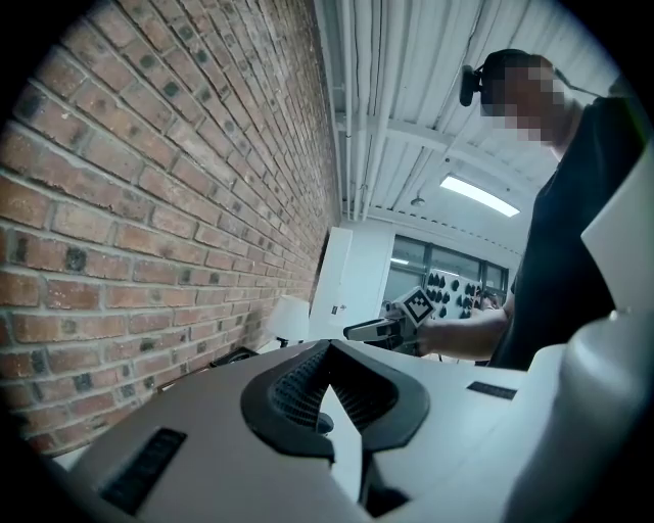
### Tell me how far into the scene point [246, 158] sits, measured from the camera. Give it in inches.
16.6

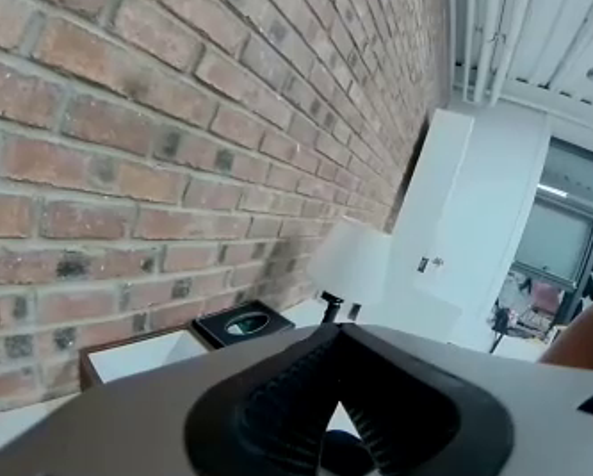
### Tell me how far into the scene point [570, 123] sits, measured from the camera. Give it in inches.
70.8

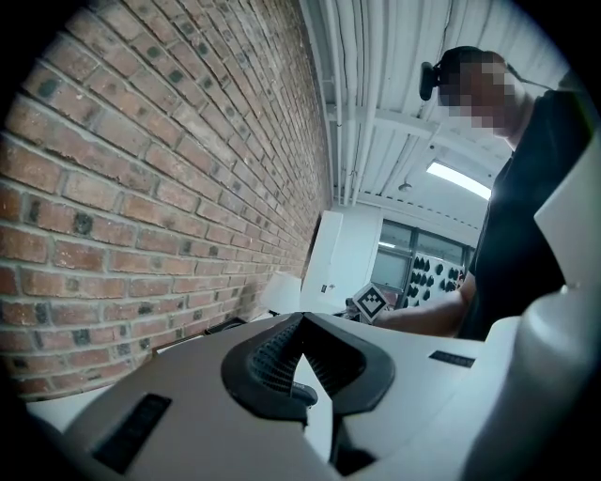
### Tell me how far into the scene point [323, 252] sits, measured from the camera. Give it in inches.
70.9

